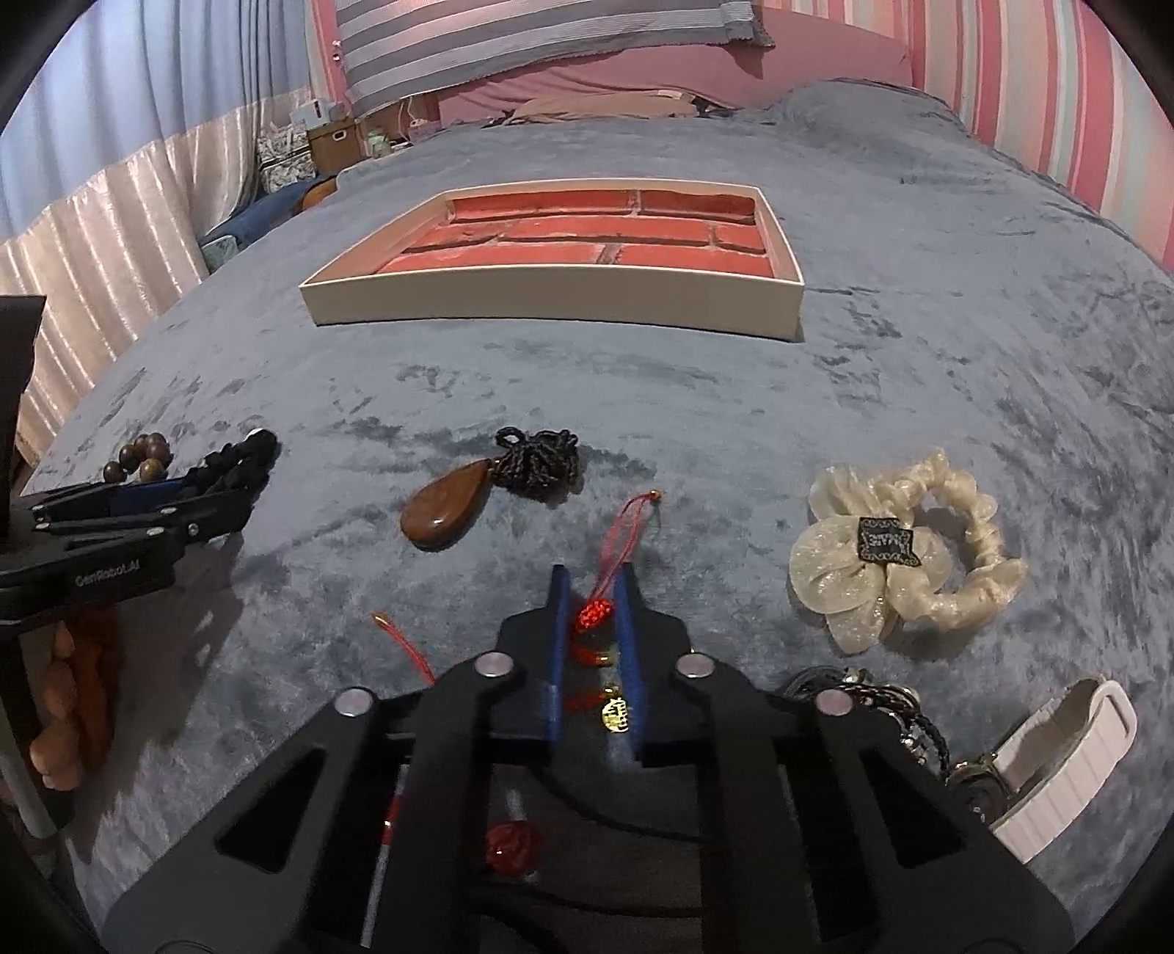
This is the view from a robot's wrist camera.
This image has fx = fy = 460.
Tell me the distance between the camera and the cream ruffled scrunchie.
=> Depth: 11.4 cm.
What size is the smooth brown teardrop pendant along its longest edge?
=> Looks like 3.5 cm.
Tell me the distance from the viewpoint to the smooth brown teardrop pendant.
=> It's about 15.0 cm away.
